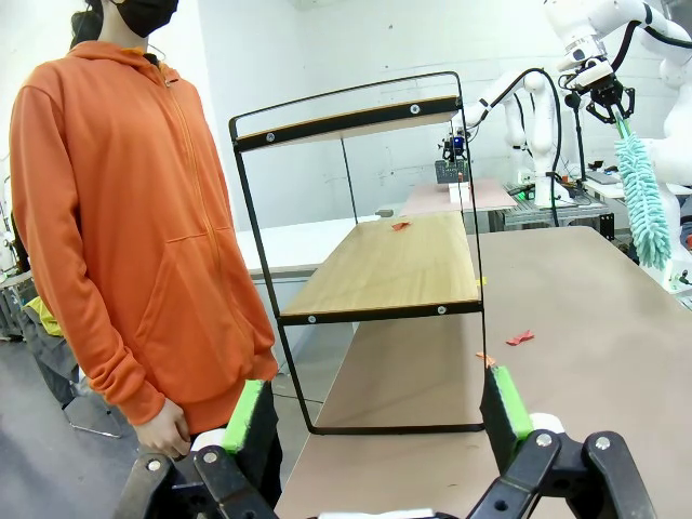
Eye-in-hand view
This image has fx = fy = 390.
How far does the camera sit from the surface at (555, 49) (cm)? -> about 281.6 cm
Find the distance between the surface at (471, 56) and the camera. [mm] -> about 3032 mm
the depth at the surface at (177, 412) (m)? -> about 0.572 m
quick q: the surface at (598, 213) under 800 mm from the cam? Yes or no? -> no
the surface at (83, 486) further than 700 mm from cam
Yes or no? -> yes
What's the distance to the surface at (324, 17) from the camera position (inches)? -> about 123.5 in
